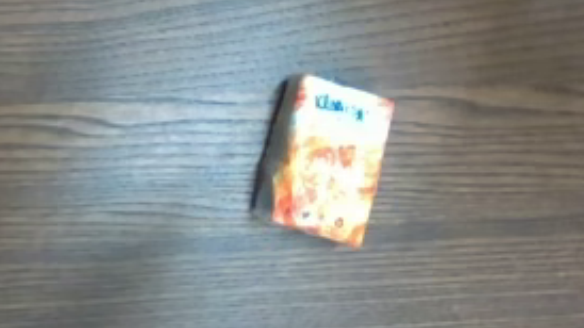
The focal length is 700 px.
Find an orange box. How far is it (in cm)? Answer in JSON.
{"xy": [329, 135], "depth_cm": 33.6}
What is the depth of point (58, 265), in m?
0.340
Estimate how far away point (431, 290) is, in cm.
36.8
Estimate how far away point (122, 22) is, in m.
0.353
